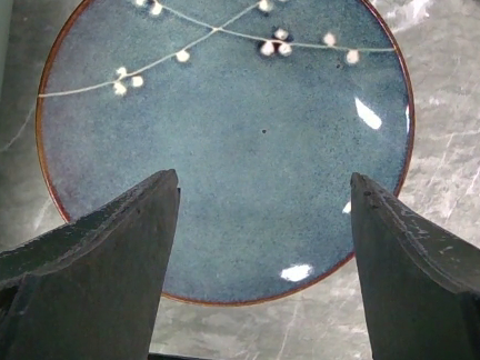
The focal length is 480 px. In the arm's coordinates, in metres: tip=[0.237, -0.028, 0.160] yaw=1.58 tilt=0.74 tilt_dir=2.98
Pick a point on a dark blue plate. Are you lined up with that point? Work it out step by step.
Dark blue plate: pixel (226, 75)
Spot straight below the gripper: (235, 118)
Gap right in the picture ≈ -0.006 m
Gap up in the picture ≈ 0.026 m
Picture right, in the arm's axes = (cos(yaw), sin(yaw)) = (cos(1.58), sin(1.58)) = (-0.009, 1.000)
Picture up, in the arm's axes = (-sin(yaw), cos(yaw)) = (-1.000, -0.009)
Move = gap right × picture right + gap up × picture up = -0.006 × (-0.009, 1.000) + 0.026 × (-1.000, -0.009) = (-0.026, -0.006) m
New position = tip + move = (0.237, -0.028) + (-0.026, -0.006) = (0.211, -0.034) m
Length of the move = √((-0.026)² + (-0.006)²) = 0.027 m
Lined up (within 0.02 m)? 0.027 ≥ 0.02, so no
